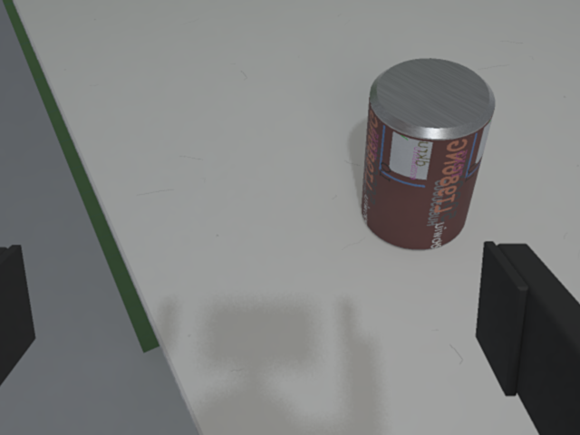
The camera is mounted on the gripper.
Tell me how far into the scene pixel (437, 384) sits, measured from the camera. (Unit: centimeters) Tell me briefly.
From where the picture was taken, pixel (437, 384) is about 39.0 cm away.
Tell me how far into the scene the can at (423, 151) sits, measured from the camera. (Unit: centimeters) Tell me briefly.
From where the picture was taken, the can at (423, 151) is about 38.1 cm away.
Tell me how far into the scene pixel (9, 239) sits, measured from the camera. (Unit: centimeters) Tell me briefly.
From where the picture was taken, pixel (9, 239) is about 163.4 cm away.
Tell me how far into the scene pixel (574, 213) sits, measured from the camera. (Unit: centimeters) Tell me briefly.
From where the picture was taken, pixel (574, 213) is about 47.2 cm away.
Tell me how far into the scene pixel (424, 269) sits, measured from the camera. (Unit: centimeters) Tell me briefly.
From where the picture was taken, pixel (424, 269) is about 44.4 cm away.
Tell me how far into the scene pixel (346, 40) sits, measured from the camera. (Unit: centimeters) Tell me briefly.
From where the picture was taken, pixel (346, 40) is about 61.9 cm away.
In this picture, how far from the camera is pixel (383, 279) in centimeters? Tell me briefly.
Pixel (383, 279) sits 44.0 cm from the camera.
